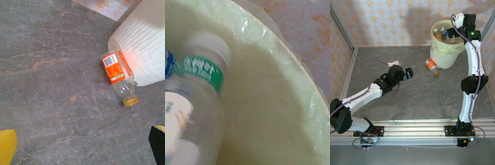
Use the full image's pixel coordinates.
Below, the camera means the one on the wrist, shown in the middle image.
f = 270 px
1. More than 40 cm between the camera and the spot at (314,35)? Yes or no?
No
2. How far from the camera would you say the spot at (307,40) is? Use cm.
29.9
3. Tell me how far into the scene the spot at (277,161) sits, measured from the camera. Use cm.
22.1
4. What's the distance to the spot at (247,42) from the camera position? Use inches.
8.3
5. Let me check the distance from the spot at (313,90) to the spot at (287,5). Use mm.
106
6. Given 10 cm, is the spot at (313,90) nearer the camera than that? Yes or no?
No
